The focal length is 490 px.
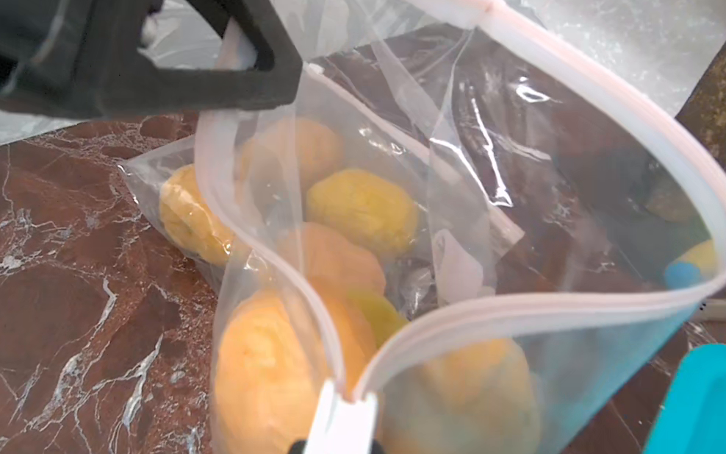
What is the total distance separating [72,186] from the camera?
393mm

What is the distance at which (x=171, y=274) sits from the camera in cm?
35.5

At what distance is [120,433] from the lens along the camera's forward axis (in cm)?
28.5

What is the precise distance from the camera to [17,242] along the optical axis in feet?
1.154

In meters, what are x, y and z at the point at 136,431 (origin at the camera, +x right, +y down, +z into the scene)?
(-0.131, 0.108, 0.287)

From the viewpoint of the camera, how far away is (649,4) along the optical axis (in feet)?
1.863

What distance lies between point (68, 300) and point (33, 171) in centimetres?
13.6

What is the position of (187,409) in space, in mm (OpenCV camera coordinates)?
(-105, 100, 299)

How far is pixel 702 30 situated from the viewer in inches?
21.20

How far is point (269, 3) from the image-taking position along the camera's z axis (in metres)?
0.137

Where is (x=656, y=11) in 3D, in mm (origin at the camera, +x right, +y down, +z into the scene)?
(331, -229, 566)

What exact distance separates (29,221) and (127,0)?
348mm

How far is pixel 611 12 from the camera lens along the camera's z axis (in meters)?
0.602

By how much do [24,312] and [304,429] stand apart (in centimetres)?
29.8

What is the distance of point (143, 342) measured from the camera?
1.049 feet
